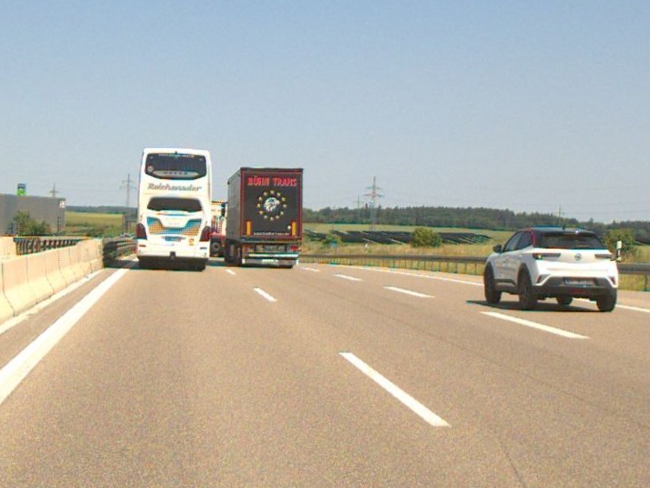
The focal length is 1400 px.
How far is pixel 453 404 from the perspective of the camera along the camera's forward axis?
40.2ft

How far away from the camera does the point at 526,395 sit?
42.8ft

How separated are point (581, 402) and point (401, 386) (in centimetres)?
178

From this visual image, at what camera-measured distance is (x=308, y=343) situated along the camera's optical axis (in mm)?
18133

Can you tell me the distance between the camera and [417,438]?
33.7 feet

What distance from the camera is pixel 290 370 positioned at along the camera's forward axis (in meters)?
14.9

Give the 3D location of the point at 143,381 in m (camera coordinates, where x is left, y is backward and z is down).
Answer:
(1.74, -13.42, 1.26)

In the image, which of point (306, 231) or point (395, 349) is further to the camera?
point (306, 231)

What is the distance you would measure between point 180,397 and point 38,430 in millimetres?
2220

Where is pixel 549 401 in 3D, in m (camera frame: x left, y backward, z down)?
(-1.98, -12.66, 1.33)

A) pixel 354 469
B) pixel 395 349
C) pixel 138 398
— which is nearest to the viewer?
pixel 354 469

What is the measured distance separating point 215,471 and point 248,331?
11306 millimetres

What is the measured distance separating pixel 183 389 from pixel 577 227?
15511mm

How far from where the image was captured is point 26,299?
23814 millimetres

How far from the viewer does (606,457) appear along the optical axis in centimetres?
962

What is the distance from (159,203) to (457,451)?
37.4 m

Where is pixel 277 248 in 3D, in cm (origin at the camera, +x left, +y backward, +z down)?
(192, -5693, 19)

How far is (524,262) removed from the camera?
90.2 ft

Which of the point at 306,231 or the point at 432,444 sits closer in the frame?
the point at 432,444

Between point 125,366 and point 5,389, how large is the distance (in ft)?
7.44

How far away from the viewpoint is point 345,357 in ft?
53.5

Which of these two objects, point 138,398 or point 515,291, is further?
point 515,291

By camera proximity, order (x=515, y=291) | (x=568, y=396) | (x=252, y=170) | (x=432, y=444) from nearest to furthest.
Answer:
(x=432, y=444), (x=568, y=396), (x=515, y=291), (x=252, y=170)
